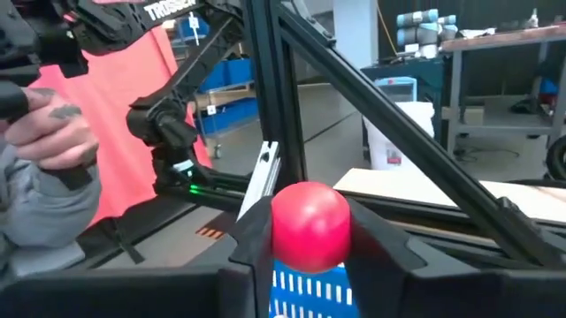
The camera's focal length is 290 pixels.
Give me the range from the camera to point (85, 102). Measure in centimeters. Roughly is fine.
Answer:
Approx. 168 centimeters
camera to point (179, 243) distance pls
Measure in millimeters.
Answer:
Approx. 1899 millimeters
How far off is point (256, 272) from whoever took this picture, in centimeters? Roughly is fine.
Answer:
Approx. 6 centimeters
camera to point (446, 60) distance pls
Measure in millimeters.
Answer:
Approx. 1972 millimeters
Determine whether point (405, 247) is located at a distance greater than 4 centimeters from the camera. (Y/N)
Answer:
Y
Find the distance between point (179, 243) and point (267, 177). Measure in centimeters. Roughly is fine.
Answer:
Approx. 182 centimeters
